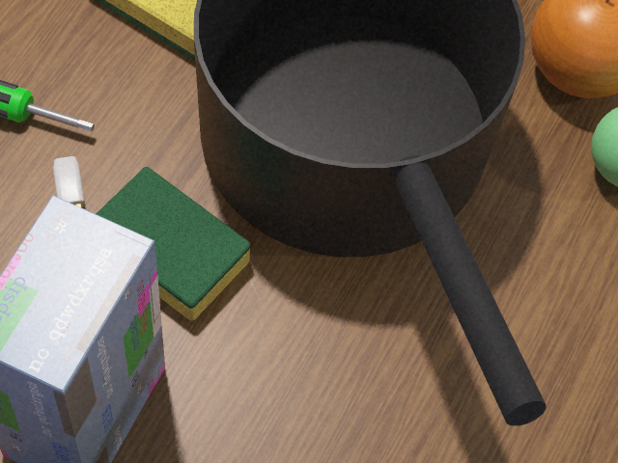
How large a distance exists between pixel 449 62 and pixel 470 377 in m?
0.234

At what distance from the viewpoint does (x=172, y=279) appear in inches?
33.05

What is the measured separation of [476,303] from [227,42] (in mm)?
297

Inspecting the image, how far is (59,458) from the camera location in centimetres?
75.4

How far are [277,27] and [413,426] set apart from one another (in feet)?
0.998

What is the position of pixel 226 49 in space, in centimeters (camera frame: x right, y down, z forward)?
(-5.6, -12.3, 92.9)

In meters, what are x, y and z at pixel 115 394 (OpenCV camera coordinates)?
(-0.106, 0.089, 0.749)

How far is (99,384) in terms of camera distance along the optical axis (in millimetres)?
709

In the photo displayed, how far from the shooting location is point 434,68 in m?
0.952

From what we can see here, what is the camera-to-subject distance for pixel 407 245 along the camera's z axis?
0.886 metres

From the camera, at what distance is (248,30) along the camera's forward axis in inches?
37.03

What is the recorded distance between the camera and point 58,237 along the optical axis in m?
0.691

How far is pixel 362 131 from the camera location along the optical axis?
92.4 centimetres

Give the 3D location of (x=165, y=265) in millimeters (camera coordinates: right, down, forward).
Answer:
(-88, 21, 844)

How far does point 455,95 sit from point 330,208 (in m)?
0.165

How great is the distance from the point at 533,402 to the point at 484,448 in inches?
5.78

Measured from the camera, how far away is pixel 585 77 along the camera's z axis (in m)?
0.905
